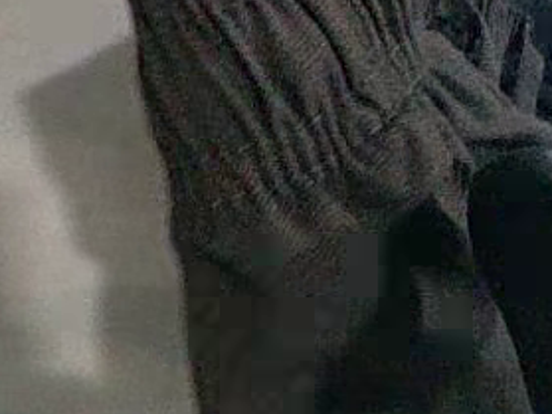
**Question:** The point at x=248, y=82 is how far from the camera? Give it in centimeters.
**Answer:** About 10.6 cm.

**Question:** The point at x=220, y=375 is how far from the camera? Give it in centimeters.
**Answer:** About 11.7 cm.

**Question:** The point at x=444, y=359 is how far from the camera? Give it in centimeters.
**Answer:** About 11.1 cm.

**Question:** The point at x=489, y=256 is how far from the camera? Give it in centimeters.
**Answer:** About 10.3 cm.

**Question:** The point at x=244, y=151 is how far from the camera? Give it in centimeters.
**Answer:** About 10.7 cm.

